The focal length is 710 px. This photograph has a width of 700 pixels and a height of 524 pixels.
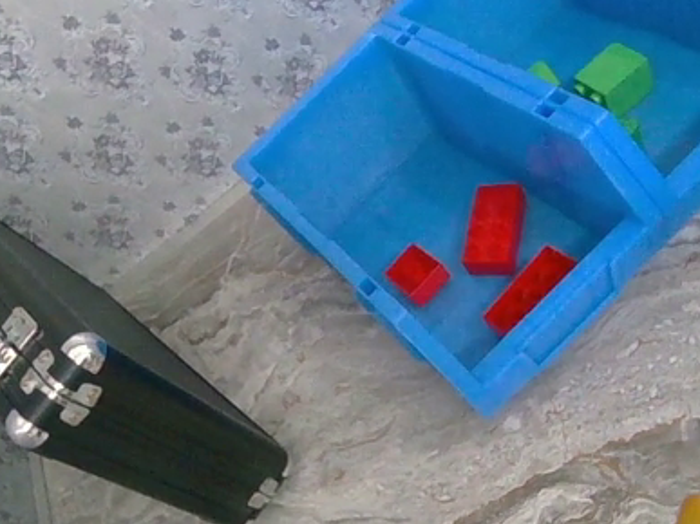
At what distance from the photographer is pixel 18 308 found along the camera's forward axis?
0.37 m

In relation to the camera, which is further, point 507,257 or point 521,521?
point 507,257

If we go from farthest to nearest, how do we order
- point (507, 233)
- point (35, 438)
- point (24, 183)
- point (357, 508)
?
point (24, 183), point (507, 233), point (357, 508), point (35, 438)

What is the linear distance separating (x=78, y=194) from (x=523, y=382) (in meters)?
0.43

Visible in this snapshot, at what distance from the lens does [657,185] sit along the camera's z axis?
40.6 centimetres

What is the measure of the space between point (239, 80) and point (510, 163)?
0.27 metres

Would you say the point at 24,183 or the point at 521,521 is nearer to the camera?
the point at 521,521

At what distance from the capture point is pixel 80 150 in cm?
61.6

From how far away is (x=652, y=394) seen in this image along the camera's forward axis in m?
0.41

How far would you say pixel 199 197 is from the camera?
2.299 feet

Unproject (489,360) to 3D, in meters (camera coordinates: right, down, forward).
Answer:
(0.079, 0.056, 0.411)

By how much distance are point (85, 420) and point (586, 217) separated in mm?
330

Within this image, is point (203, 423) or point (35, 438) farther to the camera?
point (203, 423)

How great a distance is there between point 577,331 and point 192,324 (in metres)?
0.33

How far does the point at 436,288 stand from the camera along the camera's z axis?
50.6cm

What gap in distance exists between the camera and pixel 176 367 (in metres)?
0.50

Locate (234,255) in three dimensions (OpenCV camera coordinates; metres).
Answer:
(-0.105, -0.006, 0.637)

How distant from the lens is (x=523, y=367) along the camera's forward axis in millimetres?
416

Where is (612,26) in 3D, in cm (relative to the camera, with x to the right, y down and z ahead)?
(20.2, -18.2, 56.2)

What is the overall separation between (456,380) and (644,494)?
117mm

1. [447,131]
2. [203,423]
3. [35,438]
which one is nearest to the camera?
[35,438]

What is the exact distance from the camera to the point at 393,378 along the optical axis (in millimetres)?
497

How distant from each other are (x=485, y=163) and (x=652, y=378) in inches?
8.04
